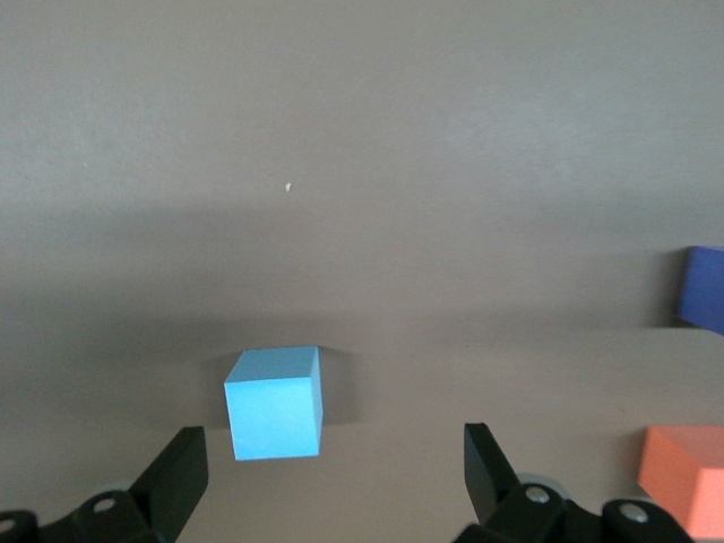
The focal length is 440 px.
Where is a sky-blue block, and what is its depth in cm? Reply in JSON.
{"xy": [273, 387], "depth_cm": 30.0}
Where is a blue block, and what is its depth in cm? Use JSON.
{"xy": [703, 294], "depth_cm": 32.6}
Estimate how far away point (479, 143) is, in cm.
32.3
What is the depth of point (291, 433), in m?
0.31
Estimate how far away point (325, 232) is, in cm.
33.6
